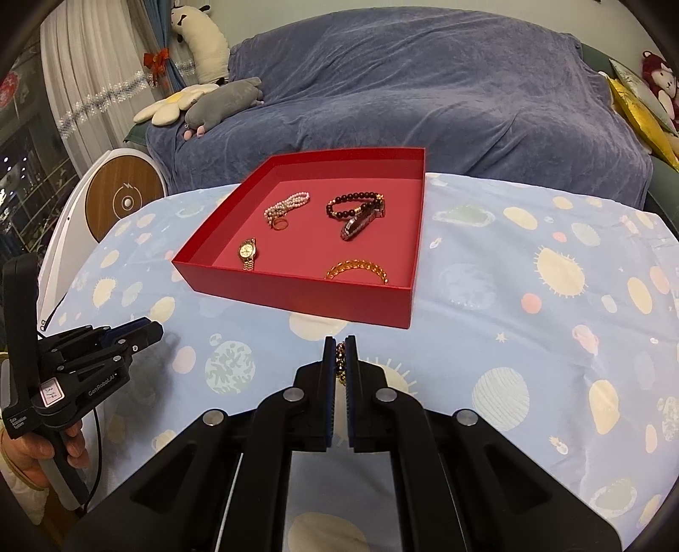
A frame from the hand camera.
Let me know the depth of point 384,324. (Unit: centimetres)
20.0 cm from the camera.

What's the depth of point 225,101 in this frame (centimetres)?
Its depth is about 95.0 cm.

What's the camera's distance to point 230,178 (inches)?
About 37.9 in from the camera.

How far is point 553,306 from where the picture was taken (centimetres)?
Its depth is about 17.5 cm.

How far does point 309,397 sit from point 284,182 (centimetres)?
Roughly 38.5 cm.

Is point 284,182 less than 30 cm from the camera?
Nope

